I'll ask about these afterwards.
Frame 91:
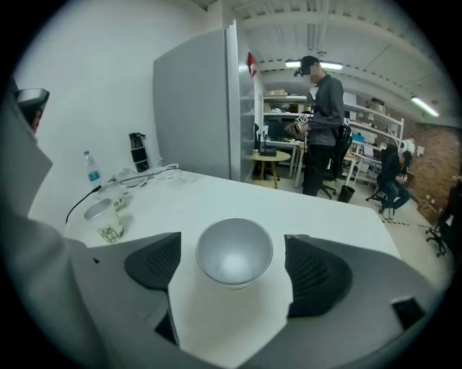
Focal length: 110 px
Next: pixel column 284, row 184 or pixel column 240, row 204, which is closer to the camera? Pixel column 240, row 204
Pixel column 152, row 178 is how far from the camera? ~453 millimetres
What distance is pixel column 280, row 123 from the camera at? ~2465 millimetres
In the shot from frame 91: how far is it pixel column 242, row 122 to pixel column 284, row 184 ~1909 millimetres
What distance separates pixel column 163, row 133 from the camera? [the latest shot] ~569 millimetres
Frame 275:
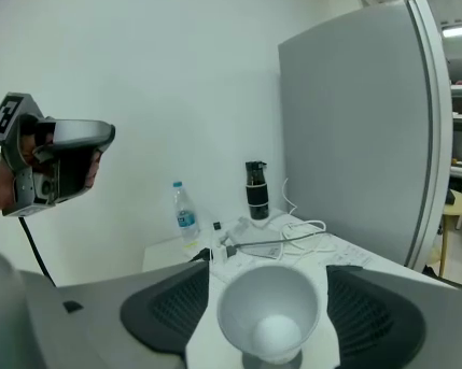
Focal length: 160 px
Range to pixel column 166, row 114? ~562 millimetres
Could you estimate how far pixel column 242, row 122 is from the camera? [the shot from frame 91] ~462 millimetres
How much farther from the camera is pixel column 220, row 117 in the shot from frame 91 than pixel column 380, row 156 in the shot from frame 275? 114 millimetres
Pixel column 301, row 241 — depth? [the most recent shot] ~468 millimetres
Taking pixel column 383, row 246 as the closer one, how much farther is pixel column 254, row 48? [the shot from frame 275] ~268 millimetres
